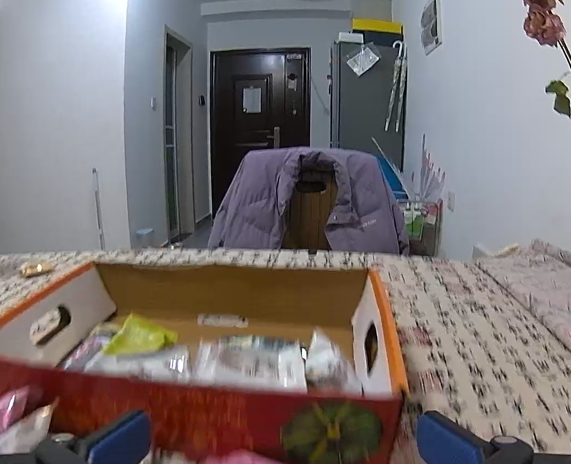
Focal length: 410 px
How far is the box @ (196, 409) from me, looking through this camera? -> 21.4 centimeters
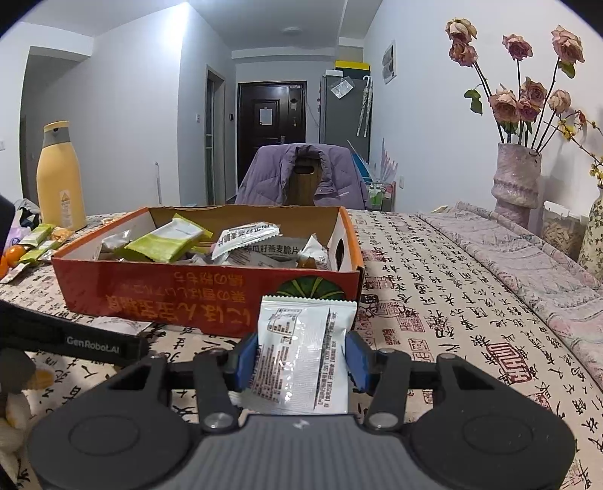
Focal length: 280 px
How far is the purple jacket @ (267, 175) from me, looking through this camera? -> 120.3 centimeters
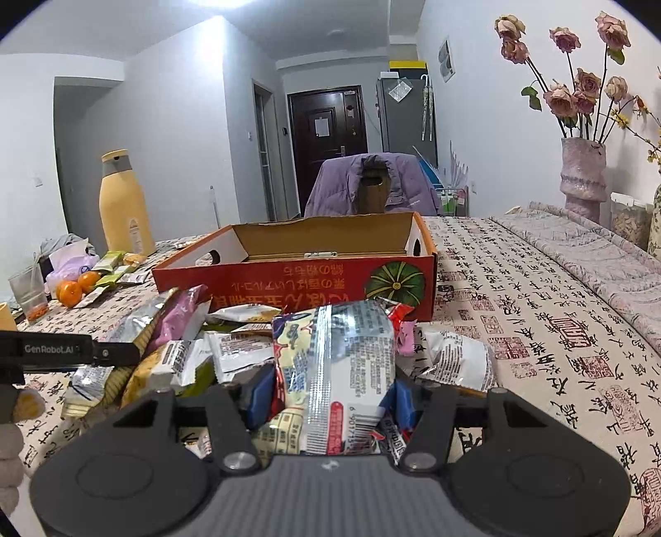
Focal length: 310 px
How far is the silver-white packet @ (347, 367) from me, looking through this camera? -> 12.1 centimeters
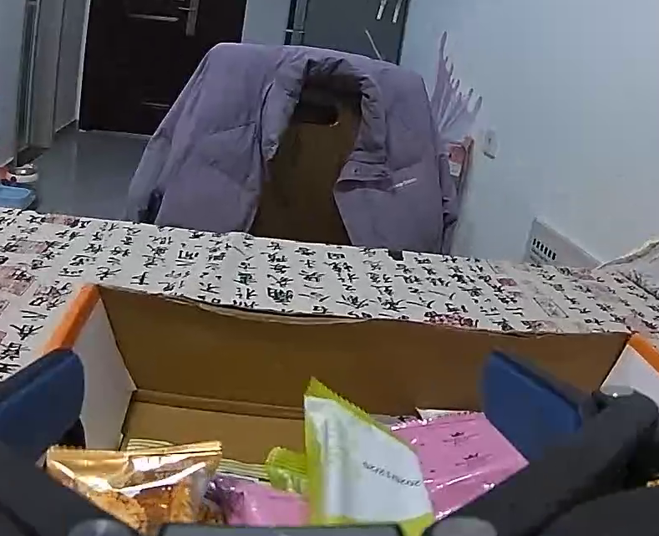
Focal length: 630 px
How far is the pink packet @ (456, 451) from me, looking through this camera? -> 28.2 centimeters
